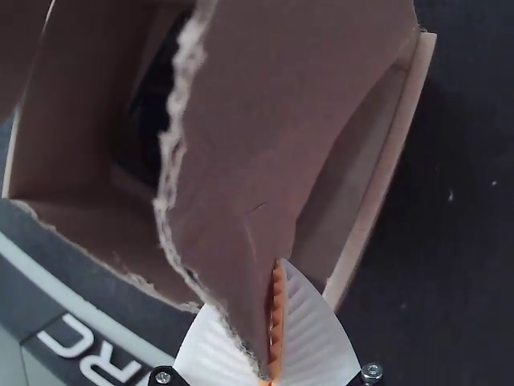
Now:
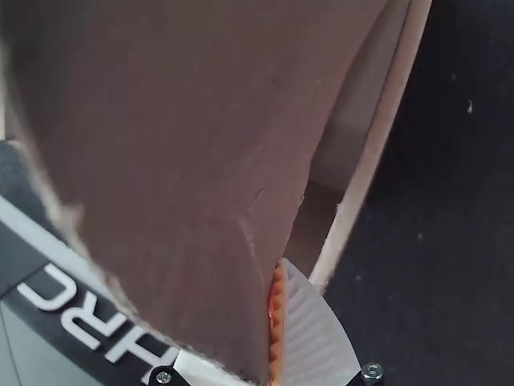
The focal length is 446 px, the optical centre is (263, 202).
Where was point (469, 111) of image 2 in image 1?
[450, 199]
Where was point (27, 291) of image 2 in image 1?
[47, 339]
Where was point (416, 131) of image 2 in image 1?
[403, 217]
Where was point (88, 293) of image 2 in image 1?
[105, 343]
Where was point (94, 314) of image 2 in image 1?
[110, 361]
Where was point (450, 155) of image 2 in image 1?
[433, 238]
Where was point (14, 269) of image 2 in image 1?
[33, 317]
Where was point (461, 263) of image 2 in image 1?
[441, 329]
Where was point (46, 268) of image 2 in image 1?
[64, 318]
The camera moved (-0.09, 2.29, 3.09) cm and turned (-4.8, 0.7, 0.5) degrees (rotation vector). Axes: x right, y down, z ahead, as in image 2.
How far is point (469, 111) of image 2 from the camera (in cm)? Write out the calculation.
Match in image 1: (450, 199)
Lens distortion: too large to triangulate
Estimated depth ≈ 18.8 cm
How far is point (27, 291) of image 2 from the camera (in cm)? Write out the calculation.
Match in image 1: (47, 339)
Lens distortion: too large to triangulate
Estimated depth ≈ 33.4 cm
